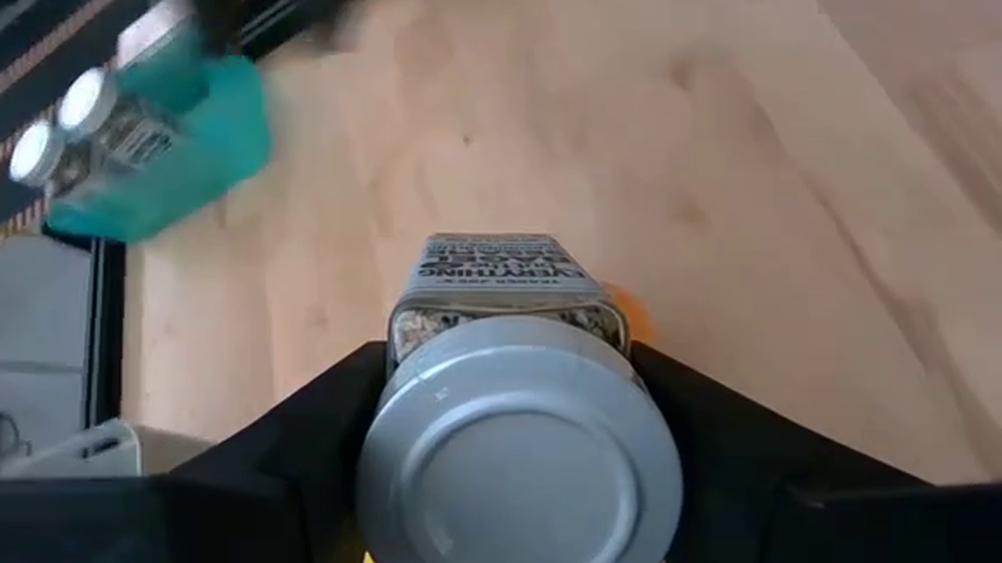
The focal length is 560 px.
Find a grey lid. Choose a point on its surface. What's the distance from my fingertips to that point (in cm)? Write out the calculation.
Where the fingertips would meet: pixel (505, 372), depth ≈ 11.0 cm
Grey lid: pixel (520, 486), depth ≈ 7.4 cm
Ahead = object depth − fingertip depth = 7.4 − 11.0 = -3.6 cm
Right of the fingertips ≈ -0.1 cm
Down from the fingertips ≈ 0.9 cm
Distance = √(ahead² + right² + down²) = √((-3.6)² + (-0.1)² + 0.9²) = 3.7 cm
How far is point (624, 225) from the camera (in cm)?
29.9
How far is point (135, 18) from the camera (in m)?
2.483
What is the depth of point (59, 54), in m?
2.737
